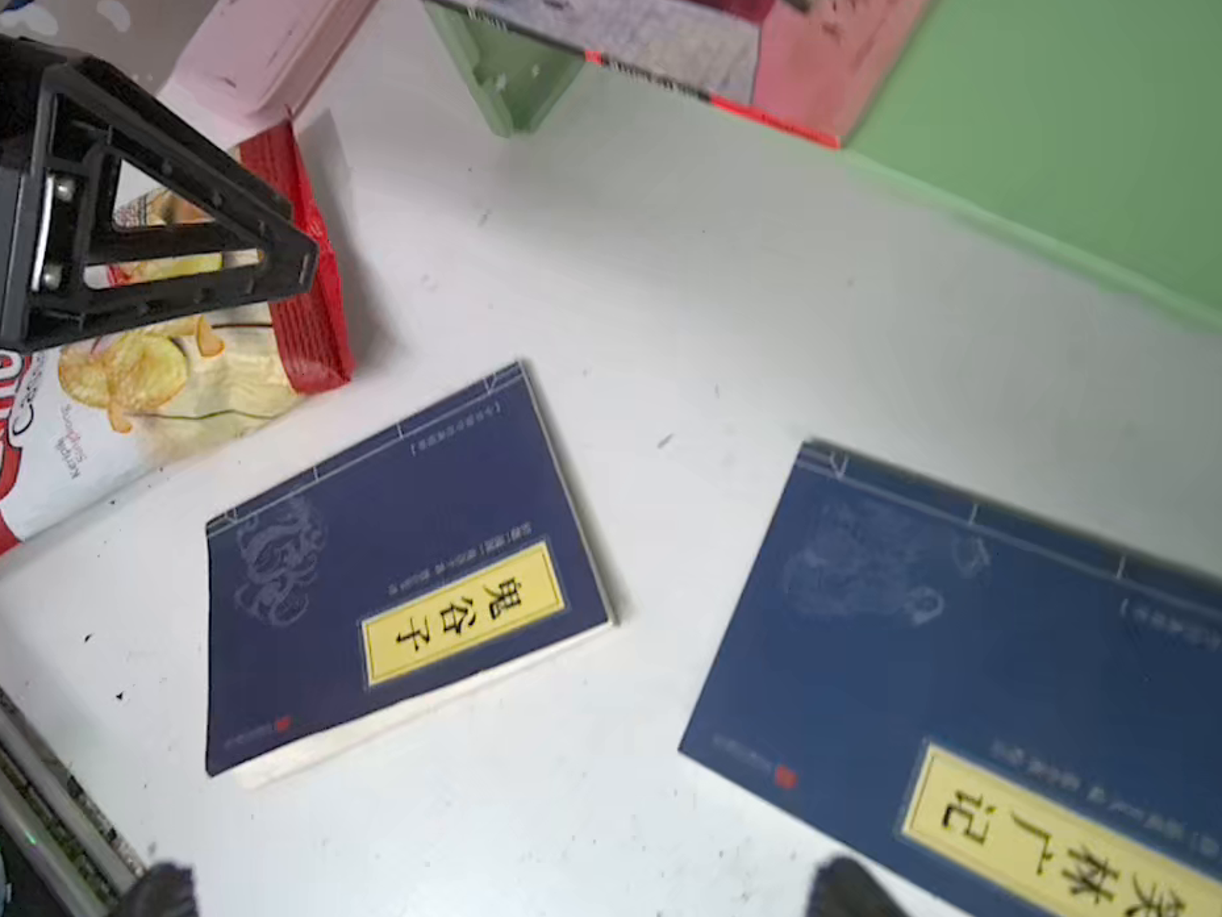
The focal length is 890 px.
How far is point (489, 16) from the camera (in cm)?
35.0
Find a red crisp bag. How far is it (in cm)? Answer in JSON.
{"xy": [30, 433], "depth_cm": 47.1}
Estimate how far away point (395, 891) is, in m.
0.38
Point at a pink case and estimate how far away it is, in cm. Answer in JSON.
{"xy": [293, 5], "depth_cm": 55.3}
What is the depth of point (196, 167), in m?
0.23
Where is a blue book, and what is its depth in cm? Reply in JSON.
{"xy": [1049, 718], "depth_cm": 30.8}
